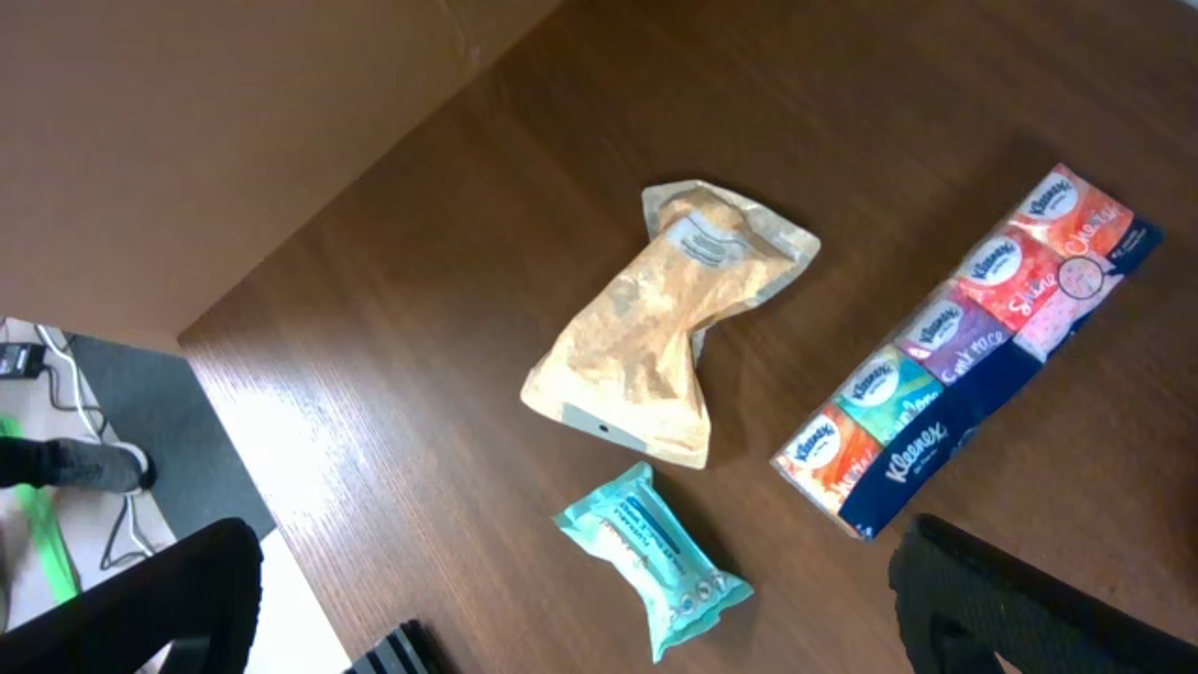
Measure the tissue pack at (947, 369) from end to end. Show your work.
True size: about 26.2 cm
Edges: (816, 503), (1112, 201)
Size in pixels = sqrt((1112 - 816)^2 + (503 - 201)^2) = 423 px
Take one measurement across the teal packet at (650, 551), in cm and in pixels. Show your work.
True size: about 11.5 cm
Edges: (603, 485), (706, 630)
Size in pixels = sqrt((706 - 603)^2 + (630 - 485)^2) = 178 px
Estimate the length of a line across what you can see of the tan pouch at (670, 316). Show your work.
True size: about 21.4 cm
Edges: (606, 439), (734, 195)
Size in pixels = sqrt((734 - 606)^2 + (439 - 195)^2) = 276 px
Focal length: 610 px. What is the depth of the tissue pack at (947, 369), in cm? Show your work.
Depth = focal length * true size / size in pixels = 610 * 26.2 / 423 = 37.8 cm
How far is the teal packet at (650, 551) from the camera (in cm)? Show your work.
Depth = focal length * true size / size in pixels = 610 * 11.5 / 178 = 39.4 cm
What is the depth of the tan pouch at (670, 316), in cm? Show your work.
Depth = focal length * true size / size in pixels = 610 * 21.4 / 276 = 47.3 cm
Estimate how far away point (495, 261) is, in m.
0.521
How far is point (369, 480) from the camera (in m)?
0.498
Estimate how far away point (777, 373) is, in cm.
44.7
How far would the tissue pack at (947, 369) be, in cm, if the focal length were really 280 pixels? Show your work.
Depth = focal length * true size / size in pixels = 280 * 26.2 / 423 = 17.3 cm
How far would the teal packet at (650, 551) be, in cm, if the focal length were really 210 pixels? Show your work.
Depth = focal length * true size / size in pixels = 210 * 11.5 / 178 = 13.6 cm
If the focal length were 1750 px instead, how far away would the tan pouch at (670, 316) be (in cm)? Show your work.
Depth = focal length * true size / size in pixels = 1750 * 21.4 / 276 = 135.7 cm
